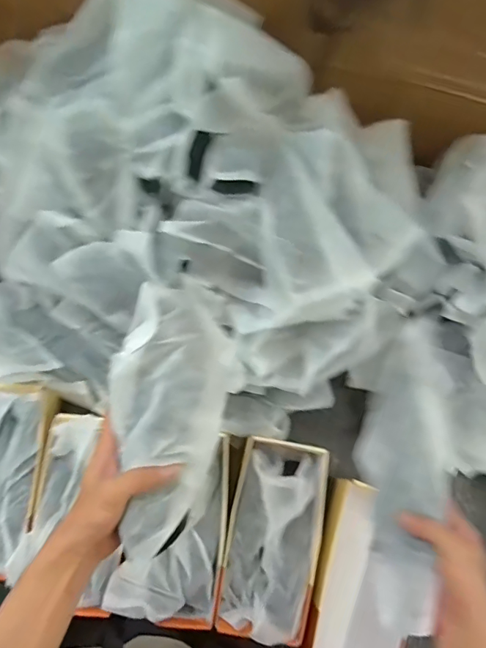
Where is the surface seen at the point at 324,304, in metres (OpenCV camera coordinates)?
(0.108, -0.025, 0.615)

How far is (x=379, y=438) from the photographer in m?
0.50

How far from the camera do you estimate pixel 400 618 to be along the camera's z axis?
42.5 cm

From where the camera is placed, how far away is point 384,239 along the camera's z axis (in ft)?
2.25

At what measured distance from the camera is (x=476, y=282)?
27.61 inches

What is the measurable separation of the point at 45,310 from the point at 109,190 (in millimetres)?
248

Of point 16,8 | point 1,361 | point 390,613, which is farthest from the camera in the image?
point 16,8

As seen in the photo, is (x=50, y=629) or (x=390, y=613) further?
(x=390, y=613)

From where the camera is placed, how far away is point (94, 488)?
0.37 m

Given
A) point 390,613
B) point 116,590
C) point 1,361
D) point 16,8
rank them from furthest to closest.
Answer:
point 16,8, point 1,361, point 116,590, point 390,613

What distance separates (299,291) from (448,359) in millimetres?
285

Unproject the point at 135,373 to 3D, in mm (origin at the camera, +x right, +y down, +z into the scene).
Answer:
(-96, 44, 396)

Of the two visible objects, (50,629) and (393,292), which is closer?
(50,629)

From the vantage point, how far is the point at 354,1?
62.5cm

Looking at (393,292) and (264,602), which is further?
(393,292)

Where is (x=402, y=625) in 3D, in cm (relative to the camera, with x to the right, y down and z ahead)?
(15.5, 29.5, 42.4)

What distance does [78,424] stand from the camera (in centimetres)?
66.3

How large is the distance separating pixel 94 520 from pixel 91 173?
44.1cm

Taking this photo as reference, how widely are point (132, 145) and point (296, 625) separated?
2.322 ft

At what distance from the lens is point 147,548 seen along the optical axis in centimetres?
36.9

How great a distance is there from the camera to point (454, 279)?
0.72 m

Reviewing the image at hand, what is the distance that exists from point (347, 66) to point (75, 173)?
1.467 feet

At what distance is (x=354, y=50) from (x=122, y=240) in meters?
0.45
